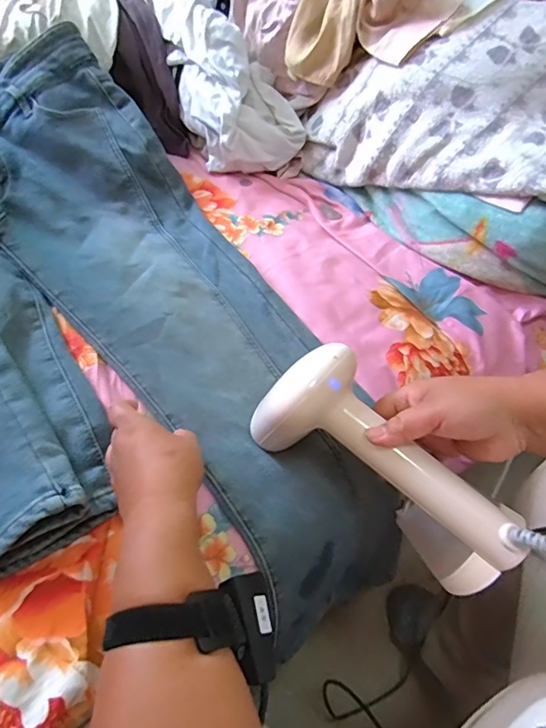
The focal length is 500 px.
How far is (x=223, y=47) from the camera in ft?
2.315

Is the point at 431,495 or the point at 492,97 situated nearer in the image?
the point at 431,495

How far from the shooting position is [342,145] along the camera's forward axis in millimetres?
713

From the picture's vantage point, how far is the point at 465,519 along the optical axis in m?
0.395

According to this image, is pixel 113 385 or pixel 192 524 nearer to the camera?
pixel 192 524

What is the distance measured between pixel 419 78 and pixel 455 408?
0.485m

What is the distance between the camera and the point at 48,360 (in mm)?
500

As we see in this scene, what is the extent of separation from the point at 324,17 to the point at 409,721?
108.4 cm

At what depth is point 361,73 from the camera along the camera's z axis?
706 mm

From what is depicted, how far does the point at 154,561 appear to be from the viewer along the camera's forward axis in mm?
328

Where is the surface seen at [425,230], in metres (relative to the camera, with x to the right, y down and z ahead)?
(0.206, -0.181, 0.674)

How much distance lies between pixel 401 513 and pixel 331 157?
1.746 feet

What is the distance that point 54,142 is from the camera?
0.658 m

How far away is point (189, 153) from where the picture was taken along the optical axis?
0.786 meters

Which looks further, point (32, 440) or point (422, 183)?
point (422, 183)

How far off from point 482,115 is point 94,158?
509 millimetres

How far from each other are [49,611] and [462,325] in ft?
1.751

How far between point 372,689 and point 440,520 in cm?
60.7

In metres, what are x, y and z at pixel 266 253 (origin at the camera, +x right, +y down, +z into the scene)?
(-0.009, -0.145, 0.650)

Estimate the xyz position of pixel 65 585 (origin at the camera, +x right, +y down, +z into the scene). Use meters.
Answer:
(-0.160, 0.171, 0.386)

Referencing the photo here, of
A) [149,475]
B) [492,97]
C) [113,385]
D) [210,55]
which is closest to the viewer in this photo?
[149,475]

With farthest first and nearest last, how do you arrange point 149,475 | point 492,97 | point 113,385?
point 492,97 → point 113,385 → point 149,475

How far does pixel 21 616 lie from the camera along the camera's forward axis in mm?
372
